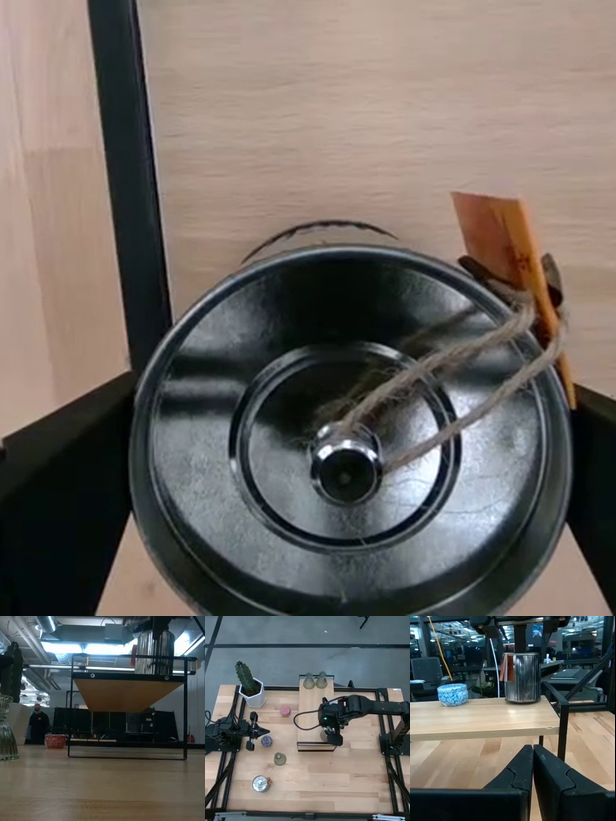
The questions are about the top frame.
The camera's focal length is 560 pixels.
Along the camera's viewing axis, the shiny silver holder seen at column 346, row 454 is 8 centimetres out.
